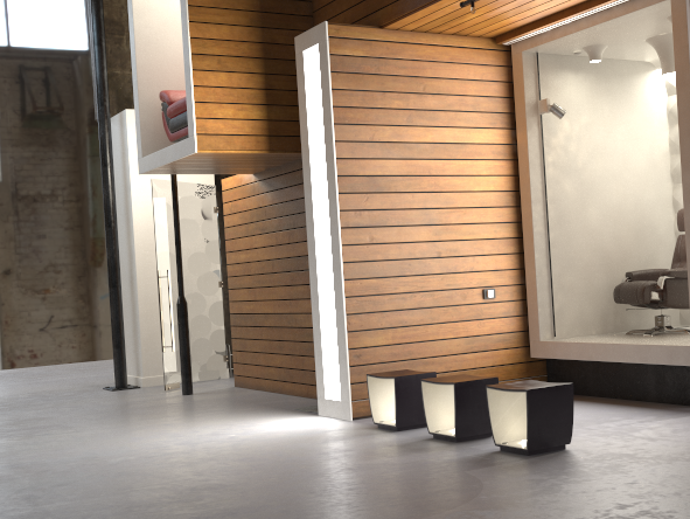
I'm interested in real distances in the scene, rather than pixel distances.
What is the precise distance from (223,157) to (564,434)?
4.39 m

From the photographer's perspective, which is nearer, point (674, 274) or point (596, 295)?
point (674, 274)

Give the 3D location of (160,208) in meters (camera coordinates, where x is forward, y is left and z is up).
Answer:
(11.54, 2.01, 0.55)

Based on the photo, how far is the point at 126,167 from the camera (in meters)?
12.3

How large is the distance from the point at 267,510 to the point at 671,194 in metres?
5.87

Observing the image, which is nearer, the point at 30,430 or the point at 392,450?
the point at 392,450

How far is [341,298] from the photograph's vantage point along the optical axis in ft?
26.3

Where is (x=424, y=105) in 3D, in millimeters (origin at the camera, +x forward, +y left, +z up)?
(8422, -649, 1250)

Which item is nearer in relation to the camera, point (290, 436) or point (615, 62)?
point (290, 436)

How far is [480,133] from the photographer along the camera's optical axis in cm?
867

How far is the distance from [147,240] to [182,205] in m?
0.66

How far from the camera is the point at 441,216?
8447mm

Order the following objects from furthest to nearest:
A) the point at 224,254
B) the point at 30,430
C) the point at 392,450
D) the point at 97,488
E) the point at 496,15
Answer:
the point at 224,254
the point at 30,430
the point at 496,15
the point at 392,450
the point at 97,488

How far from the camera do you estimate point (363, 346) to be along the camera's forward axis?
8056 millimetres

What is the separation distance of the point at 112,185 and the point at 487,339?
5482mm

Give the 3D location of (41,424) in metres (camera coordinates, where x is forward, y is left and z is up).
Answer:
(9.21, 2.62, -1.44)

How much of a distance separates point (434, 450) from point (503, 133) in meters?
3.42

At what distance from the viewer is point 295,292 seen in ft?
32.5

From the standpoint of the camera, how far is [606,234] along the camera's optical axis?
29.6 ft

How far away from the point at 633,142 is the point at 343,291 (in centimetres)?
318

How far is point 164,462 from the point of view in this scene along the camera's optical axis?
6690 millimetres

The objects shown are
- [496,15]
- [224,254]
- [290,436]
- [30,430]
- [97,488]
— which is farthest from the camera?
[224,254]

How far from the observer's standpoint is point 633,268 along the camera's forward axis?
9.17 m
